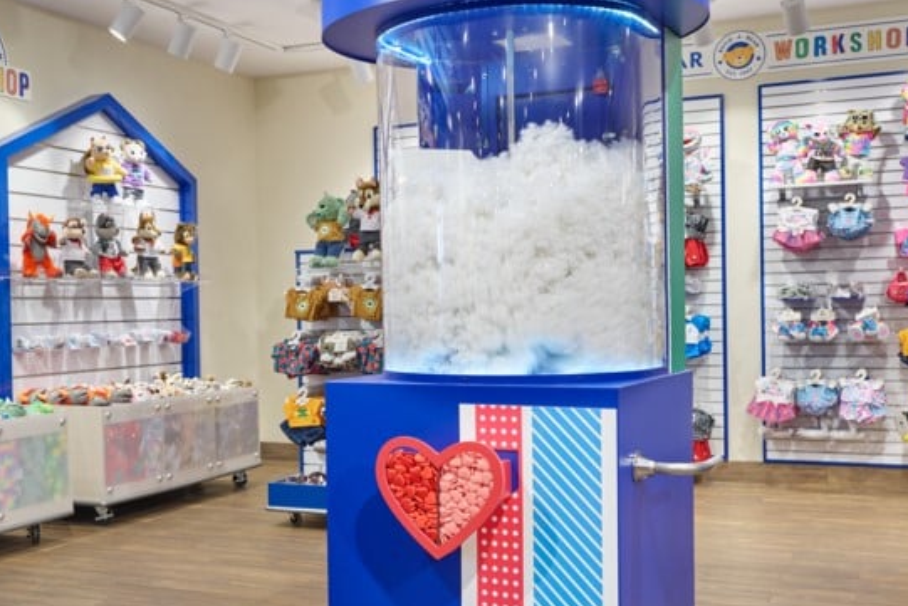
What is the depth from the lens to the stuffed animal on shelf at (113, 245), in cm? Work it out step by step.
Opposite edges: (109, 214), (112, 276)
True size across the line of sight: about 38.1 cm
Size in pixels = sqrt((112 - 109)^2 + (276 - 214)^2) = 62 px
Focal length: about 1190 px
Depth = focal length * true size / size in pixels = 1190 * 38.1 / 62 = 731.3 cm
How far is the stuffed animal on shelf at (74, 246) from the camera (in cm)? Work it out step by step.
Opposite edges: (68, 218), (81, 276)
True size across the line of sight: about 35.0 cm
Size in pixels = sqrt((81 - 68)^2 + (276 - 218)^2) = 59 px
Depth = focal length * true size / size in pixels = 1190 * 35.0 / 59 = 705.9 cm
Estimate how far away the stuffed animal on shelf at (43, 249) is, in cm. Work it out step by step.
Opposite edges: (41, 213), (41, 278)
True size across the line of sight: about 36.7 cm
Size in pixels = 278 - 213 = 65 px
Depth = focal length * true size / size in pixels = 1190 * 36.7 / 65 = 671.9 cm
